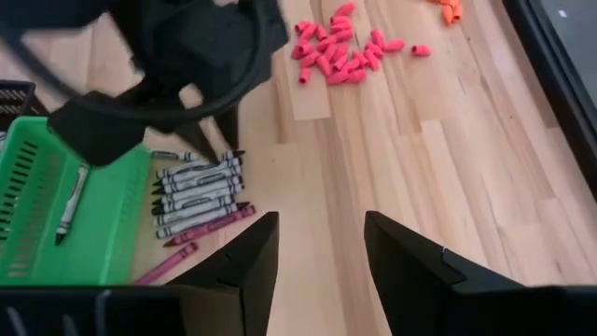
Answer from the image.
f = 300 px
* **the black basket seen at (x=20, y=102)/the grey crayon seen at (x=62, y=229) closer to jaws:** The grey crayon.
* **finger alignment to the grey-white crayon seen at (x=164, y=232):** Left 13.5 centimetres and down 10.0 centimetres.
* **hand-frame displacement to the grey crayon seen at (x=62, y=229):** Left 22.9 centimetres, down 9.5 centimetres and forward 14.8 centimetres.
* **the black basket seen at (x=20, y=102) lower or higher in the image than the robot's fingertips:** Higher.
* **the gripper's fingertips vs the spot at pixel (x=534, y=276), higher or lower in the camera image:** Higher.
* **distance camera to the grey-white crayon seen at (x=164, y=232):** 28.6 centimetres.
